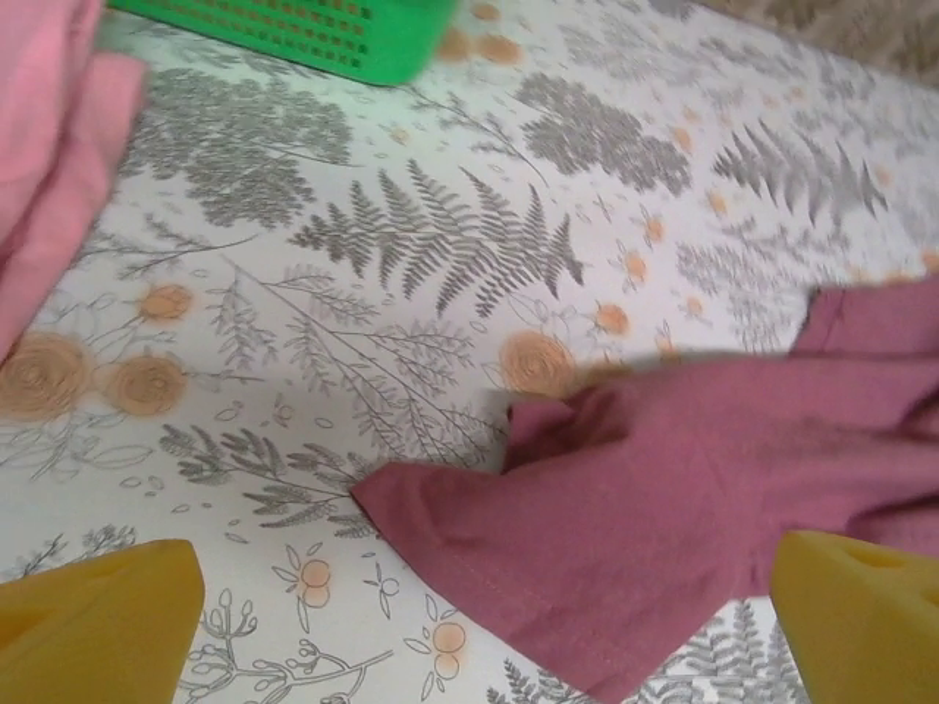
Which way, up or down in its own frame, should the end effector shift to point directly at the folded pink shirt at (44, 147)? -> In the gripper's frame, the vertical direction toward the folded pink shirt at (44, 147) is up.
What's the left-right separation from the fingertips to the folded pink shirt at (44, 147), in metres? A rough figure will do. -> Roughly 0.18 m to the left for the folded pink shirt at (44, 147).
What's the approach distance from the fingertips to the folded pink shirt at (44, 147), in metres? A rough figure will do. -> Approximately 0.18 m.
